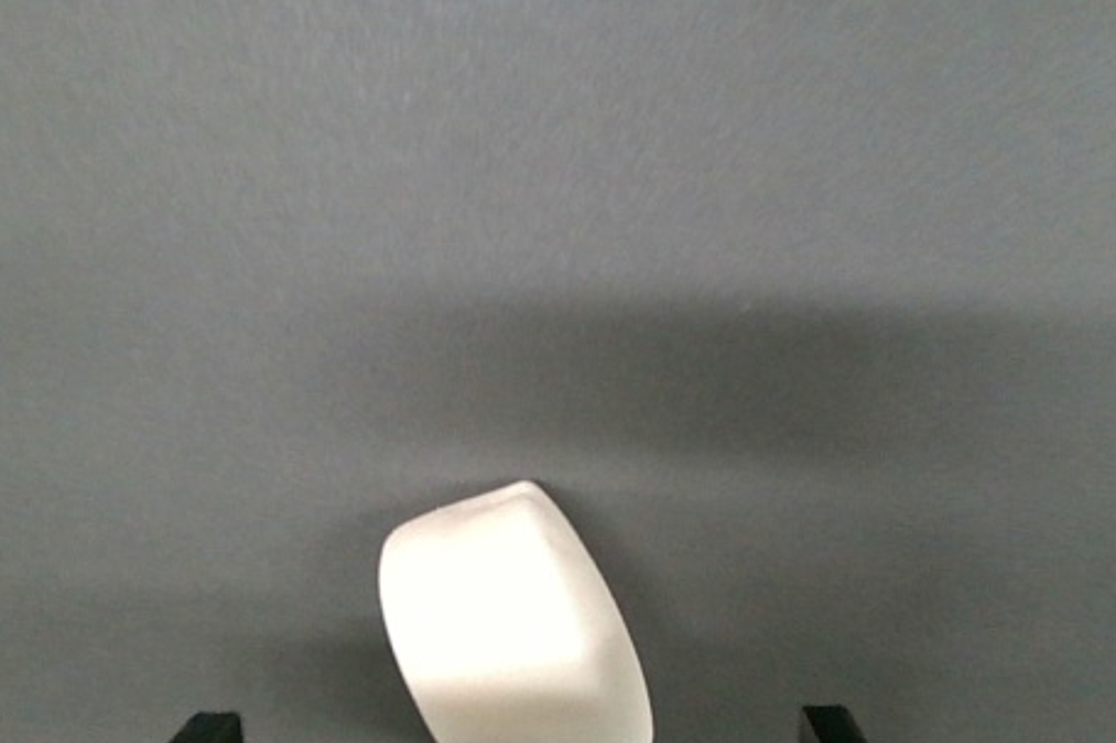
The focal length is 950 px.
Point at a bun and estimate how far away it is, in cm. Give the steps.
Position in the image: (511, 646)
Edge pixels: (408, 686), (615, 603)
Size in the image = sqrt((615 - 408)^2 + (686 - 603)^2) = 223 px
True size: about 4.1 cm
Distance = focal length * true size / size in the image = 950 * 4.1 / 223 = 17.5 cm
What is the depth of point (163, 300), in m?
0.186
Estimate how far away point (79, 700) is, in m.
0.208
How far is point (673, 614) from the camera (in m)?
0.202
